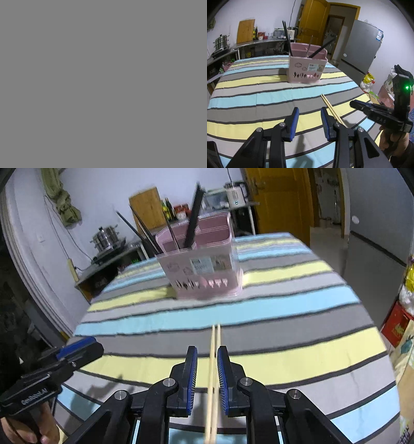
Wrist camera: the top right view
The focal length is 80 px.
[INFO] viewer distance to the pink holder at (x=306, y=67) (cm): 28.7
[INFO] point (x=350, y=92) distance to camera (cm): 33.9
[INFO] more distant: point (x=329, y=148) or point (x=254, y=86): point (x=254, y=86)
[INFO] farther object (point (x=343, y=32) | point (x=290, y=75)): point (x=343, y=32)
